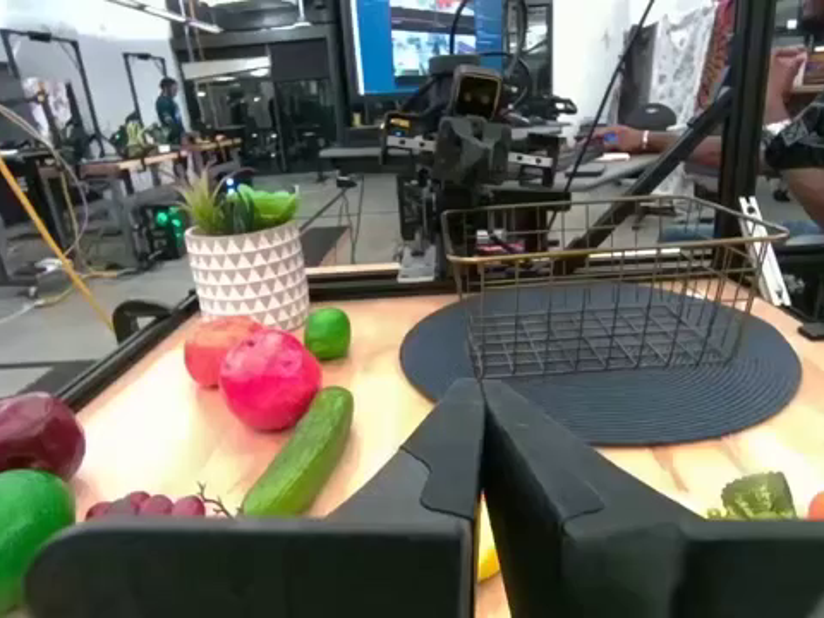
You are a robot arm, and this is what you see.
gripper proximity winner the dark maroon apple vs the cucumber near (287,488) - The cucumber
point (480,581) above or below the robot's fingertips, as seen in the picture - Below
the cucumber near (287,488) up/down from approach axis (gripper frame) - Down 6.3 inches
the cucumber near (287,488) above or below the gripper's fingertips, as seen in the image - Below
